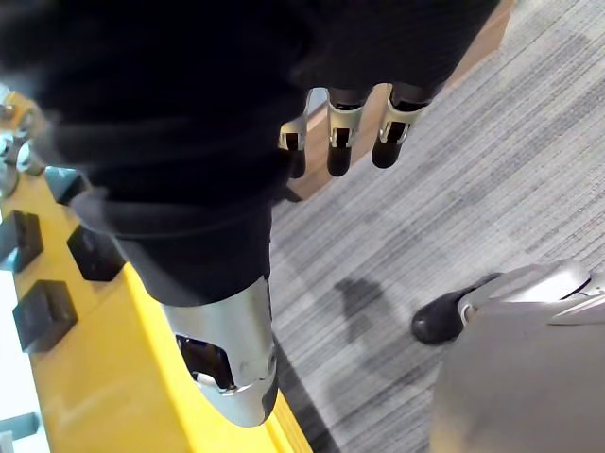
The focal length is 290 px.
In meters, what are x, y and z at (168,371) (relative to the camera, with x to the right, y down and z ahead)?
(-0.221, 0.238, 0.500)

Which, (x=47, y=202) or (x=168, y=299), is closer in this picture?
(x=168, y=299)

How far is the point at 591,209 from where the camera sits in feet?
1.623

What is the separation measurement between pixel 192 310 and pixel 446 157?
66.4cm

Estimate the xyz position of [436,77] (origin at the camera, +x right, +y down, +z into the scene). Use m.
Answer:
(0.042, -0.047, 0.085)

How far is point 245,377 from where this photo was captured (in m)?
0.083

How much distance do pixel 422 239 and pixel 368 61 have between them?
0.580 meters

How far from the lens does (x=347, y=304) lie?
622mm

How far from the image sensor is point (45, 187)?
728 millimetres

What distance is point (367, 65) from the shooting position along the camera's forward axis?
0.068 meters

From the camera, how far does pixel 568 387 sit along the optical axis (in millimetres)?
114

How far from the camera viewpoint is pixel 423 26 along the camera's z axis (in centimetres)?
5.7

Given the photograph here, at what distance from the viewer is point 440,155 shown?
2.000 feet

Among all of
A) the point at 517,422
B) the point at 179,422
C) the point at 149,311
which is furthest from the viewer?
the point at 149,311

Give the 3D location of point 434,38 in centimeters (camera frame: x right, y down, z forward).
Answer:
(3.0, -4.3, 6.2)

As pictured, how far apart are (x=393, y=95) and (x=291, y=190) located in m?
0.527

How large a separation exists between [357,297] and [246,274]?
1.912ft

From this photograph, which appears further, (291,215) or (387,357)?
(291,215)

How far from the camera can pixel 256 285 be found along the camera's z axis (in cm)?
7.1

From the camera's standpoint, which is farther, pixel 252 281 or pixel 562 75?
pixel 562 75

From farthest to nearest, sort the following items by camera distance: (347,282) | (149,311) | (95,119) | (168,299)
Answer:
(347,282) → (149,311) → (168,299) → (95,119)

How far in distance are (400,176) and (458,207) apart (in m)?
0.132

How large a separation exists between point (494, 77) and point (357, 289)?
529mm
